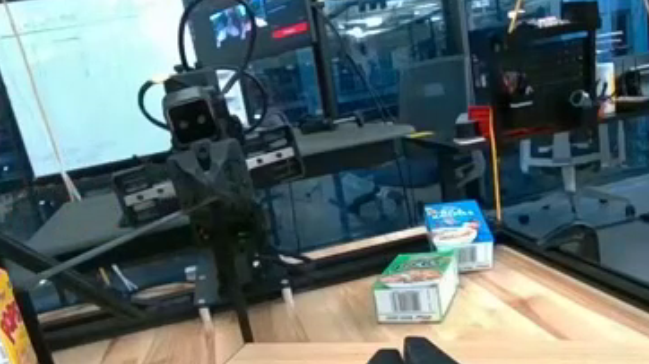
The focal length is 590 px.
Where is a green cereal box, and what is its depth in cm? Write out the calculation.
Location: (416, 286)
Edge pixels: (373, 286), (458, 286)
Size in the image = 458 - 373 = 85 px
Physical size: about 9.6 cm
Distance = focal length * physical size / size in the image = 590 * 9.6 / 85 = 66.6 cm
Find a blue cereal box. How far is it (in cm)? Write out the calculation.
Location: (456, 226)
Edge pixels: (431, 240), (490, 233)
Size in the image = sqrt((490 - 431)^2 + (240 - 233)^2) = 59 px
Physical size: about 7.2 cm
Distance = focal length * physical size / size in the image = 590 * 7.2 / 59 = 72.0 cm
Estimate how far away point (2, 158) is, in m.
3.33
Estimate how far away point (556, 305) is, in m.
0.60
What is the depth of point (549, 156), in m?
3.57
